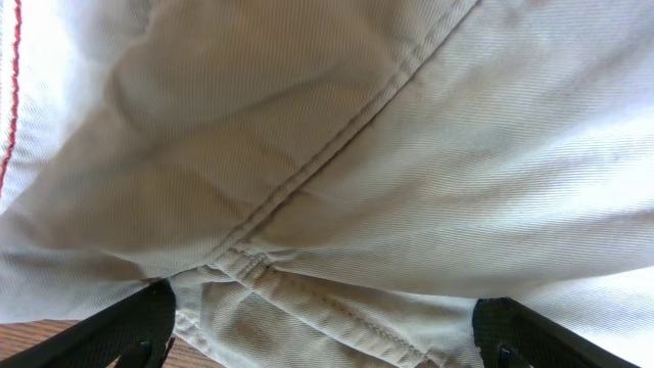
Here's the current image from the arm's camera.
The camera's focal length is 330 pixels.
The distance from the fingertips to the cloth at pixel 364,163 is 2 inches.
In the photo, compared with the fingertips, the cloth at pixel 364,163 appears higher.
